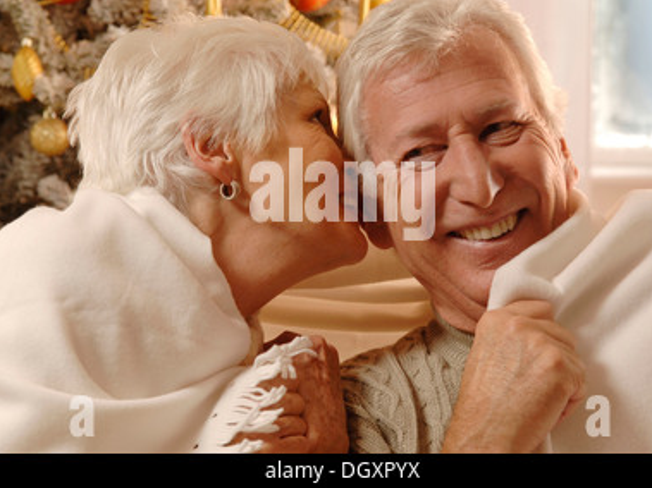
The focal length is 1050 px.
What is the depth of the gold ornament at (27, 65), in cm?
255.9
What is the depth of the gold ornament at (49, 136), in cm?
258.6
